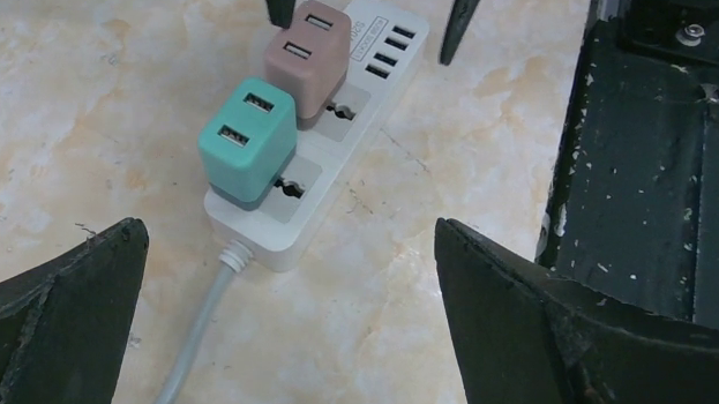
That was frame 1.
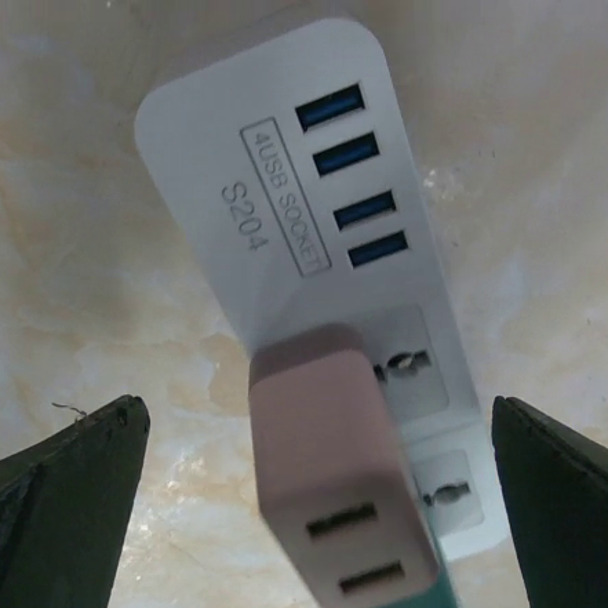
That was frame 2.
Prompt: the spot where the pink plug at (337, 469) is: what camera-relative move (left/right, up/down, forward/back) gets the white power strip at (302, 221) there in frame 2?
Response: 0.6 cm to the right, 4.6 cm down and 2.2 cm back

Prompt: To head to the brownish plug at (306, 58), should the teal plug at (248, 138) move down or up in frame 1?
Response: up

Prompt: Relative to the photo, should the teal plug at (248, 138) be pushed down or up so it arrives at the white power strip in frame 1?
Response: down

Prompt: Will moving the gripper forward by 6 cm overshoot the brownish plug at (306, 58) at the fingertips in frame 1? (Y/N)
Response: N

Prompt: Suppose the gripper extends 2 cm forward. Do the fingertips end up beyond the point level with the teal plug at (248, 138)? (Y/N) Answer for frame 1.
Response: N

